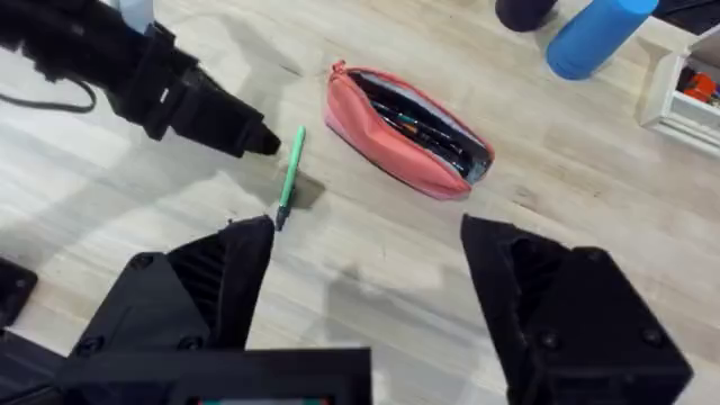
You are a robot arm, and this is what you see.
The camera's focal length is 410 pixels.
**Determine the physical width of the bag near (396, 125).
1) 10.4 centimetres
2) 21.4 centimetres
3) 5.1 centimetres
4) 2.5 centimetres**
1) 10.4 centimetres

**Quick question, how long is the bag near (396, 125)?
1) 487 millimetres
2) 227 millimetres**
2) 227 millimetres

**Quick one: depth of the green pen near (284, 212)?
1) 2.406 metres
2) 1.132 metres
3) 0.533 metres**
3) 0.533 metres

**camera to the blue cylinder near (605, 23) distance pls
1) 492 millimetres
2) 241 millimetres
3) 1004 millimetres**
1) 492 millimetres

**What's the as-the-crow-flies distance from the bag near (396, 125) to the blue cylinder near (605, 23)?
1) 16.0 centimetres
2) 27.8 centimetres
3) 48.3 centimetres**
2) 27.8 centimetres

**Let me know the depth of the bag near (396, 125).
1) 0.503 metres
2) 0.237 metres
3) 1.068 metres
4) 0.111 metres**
1) 0.503 metres

